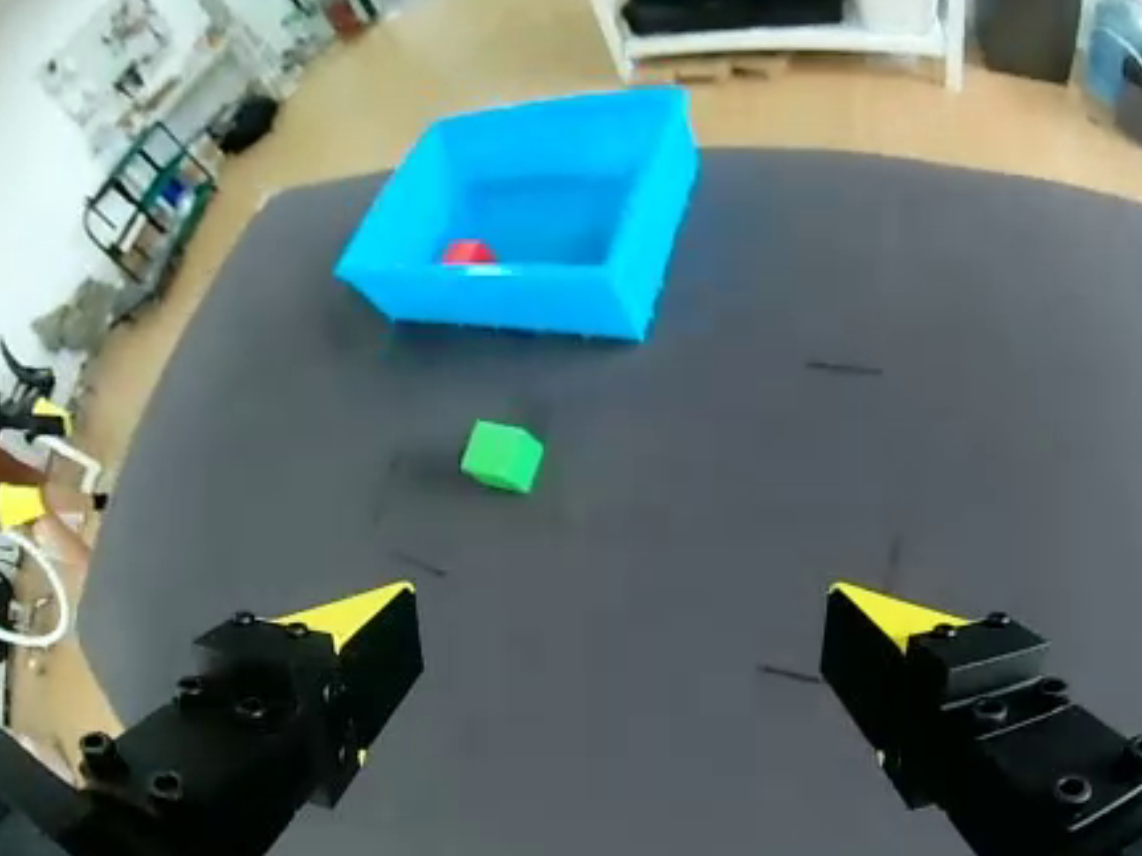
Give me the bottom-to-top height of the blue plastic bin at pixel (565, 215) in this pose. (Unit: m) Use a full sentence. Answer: As it sits, the blue plastic bin at pixel (565, 215) is 0.071 m tall.
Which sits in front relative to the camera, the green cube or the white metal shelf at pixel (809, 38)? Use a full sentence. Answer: Comparing the green cube with the white metal shelf at pixel (809, 38), the nearer to the camera is the green cube.
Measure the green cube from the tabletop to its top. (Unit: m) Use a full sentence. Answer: The green cube stands 0.029 m high.
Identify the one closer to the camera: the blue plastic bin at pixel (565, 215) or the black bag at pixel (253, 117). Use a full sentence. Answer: In the depth comparison of the blue plastic bin at pixel (565, 215) and the black bag at pixel (253, 117), the closer one is the blue plastic bin.
